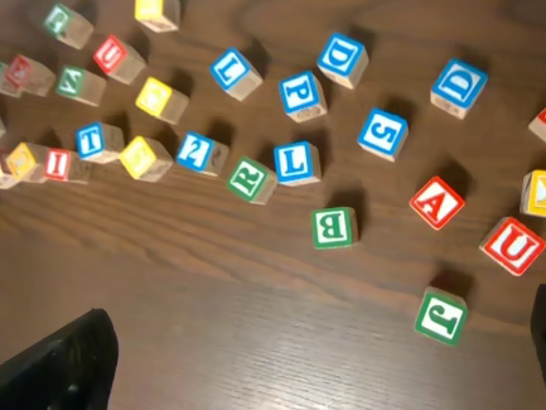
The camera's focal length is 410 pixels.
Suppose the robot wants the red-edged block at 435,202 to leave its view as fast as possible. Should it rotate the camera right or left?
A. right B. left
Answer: B.
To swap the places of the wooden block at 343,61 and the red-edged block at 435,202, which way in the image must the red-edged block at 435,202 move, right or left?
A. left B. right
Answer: A.
